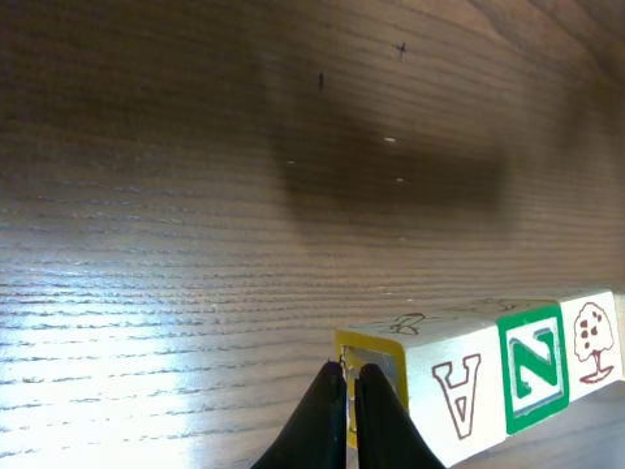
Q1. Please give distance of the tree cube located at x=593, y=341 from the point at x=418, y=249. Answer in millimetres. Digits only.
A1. 87

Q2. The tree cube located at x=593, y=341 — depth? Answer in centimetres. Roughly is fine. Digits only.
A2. 12

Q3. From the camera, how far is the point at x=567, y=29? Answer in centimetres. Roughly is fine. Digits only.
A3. 20

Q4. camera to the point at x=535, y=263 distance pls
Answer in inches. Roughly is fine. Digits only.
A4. 9

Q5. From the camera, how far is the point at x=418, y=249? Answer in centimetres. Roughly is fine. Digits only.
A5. 19

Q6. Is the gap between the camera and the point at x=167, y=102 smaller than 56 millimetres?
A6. no

